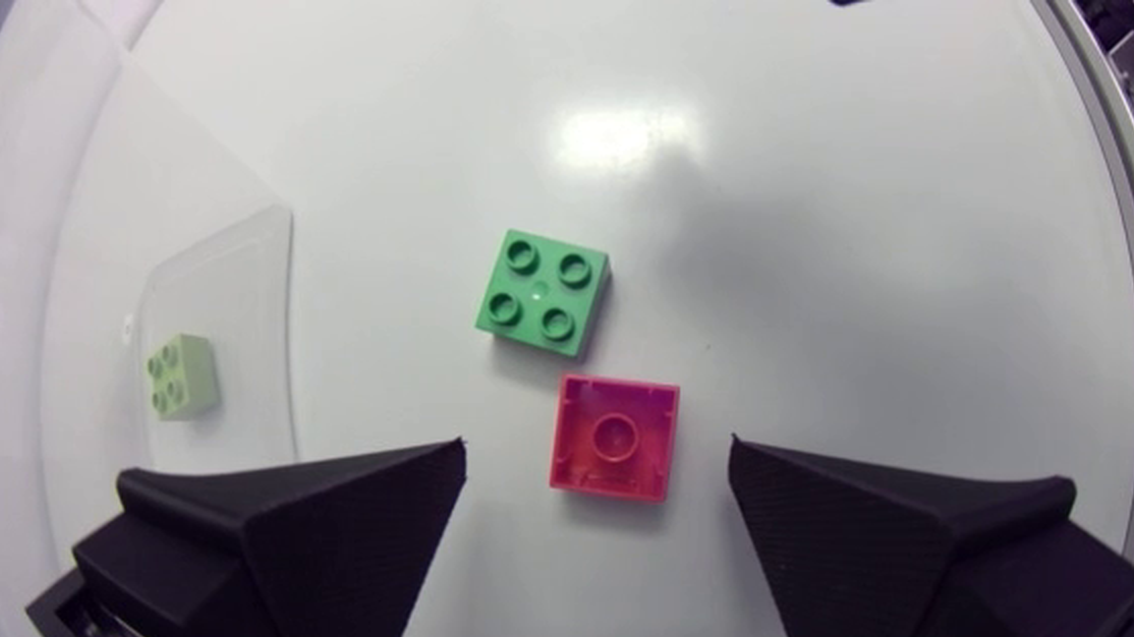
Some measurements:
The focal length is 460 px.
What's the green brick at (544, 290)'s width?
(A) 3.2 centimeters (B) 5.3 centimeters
A
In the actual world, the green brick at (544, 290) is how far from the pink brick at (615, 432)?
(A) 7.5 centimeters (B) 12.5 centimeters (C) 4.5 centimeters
C
